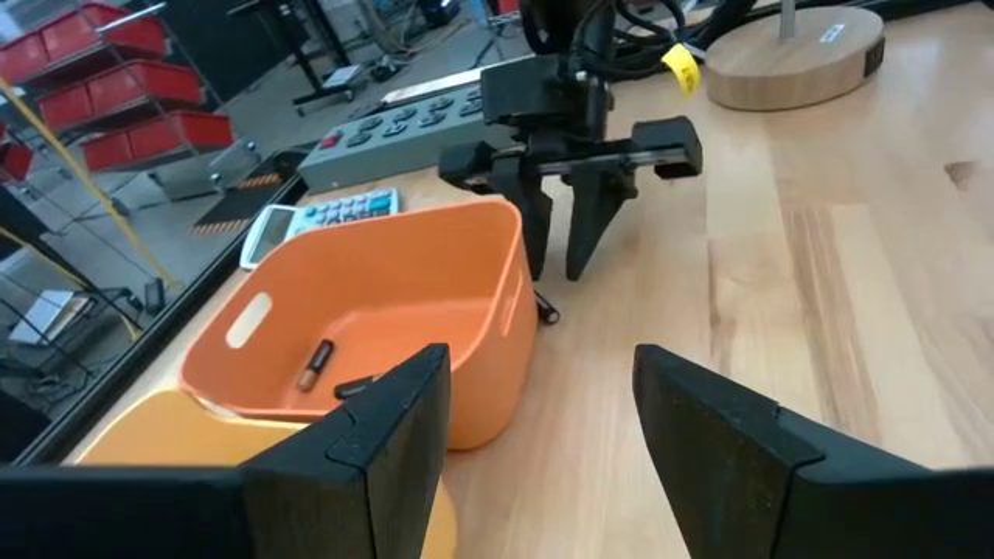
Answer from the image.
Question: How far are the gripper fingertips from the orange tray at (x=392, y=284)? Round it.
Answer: approximately 31 centimetres

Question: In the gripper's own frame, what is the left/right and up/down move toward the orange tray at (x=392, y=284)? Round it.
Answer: left 10 centimetres, then down 8 centimetres

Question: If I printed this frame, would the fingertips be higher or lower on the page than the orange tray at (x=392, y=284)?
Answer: lower

